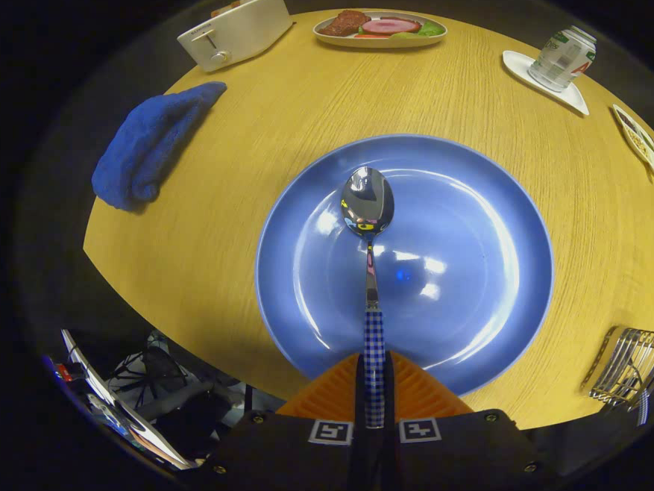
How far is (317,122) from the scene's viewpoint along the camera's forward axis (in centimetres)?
20.6

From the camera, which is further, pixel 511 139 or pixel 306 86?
pixel 306 86

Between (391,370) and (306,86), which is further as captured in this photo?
(306,86)

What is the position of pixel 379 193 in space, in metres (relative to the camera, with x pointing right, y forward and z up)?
(0.034, 0.156, 0.040)

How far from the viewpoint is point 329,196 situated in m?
0.173

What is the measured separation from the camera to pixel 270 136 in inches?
8.47

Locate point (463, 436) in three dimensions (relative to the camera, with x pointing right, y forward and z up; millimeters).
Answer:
(38, 43, -67)

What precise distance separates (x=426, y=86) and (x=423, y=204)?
0.167 metres

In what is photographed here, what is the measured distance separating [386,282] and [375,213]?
0.177ft

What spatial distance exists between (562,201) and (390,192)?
167 mm

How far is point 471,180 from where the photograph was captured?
0.150 m

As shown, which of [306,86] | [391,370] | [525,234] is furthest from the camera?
[306,86]

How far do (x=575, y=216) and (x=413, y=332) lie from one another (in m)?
0.196

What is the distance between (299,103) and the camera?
217 mm

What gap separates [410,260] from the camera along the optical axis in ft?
0.522

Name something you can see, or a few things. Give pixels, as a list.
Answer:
- green-and-white drink can [563,57]
- small white tray [573,98]
- crumpled blue cloth [143,148]
- white toaster [235,31]

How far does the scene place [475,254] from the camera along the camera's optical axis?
0.489 ft

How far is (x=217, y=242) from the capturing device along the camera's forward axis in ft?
0.682
